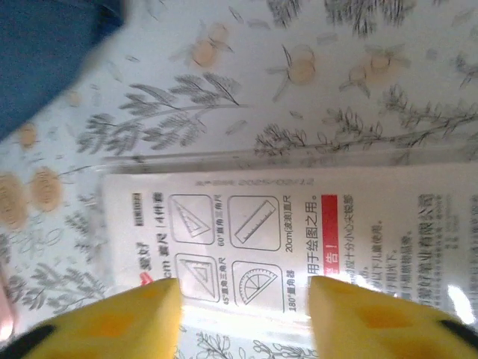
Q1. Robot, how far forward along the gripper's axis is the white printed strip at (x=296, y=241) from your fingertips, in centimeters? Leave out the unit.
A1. 3.4

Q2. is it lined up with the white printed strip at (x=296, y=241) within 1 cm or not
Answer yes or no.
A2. no

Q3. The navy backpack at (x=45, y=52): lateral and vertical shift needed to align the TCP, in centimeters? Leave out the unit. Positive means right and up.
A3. [-9.6, +6.8]

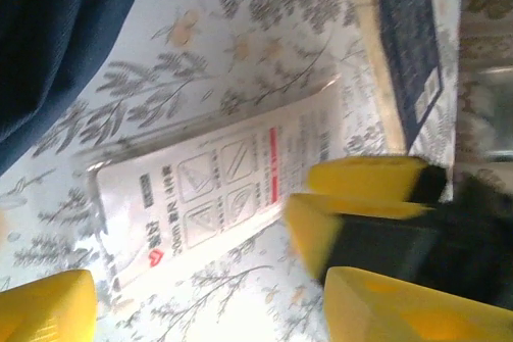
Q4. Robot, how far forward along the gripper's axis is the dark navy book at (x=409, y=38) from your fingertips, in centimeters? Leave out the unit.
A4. 31.0

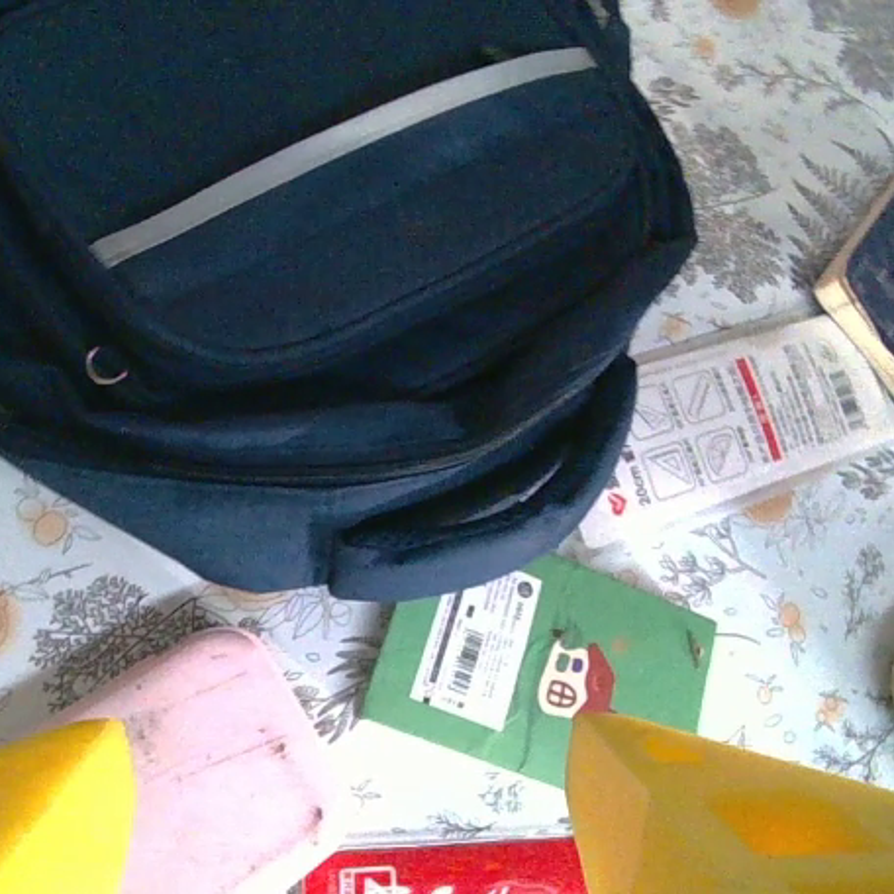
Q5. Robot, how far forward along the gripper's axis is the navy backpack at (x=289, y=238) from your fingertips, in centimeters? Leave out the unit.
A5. 18.8

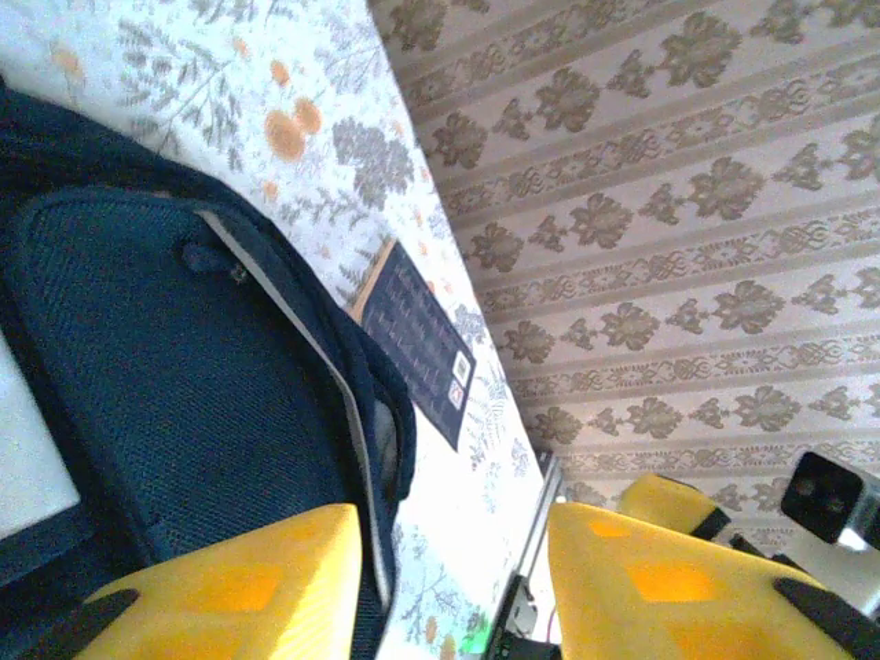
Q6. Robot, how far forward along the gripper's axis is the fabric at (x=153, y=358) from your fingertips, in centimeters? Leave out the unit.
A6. 10.6

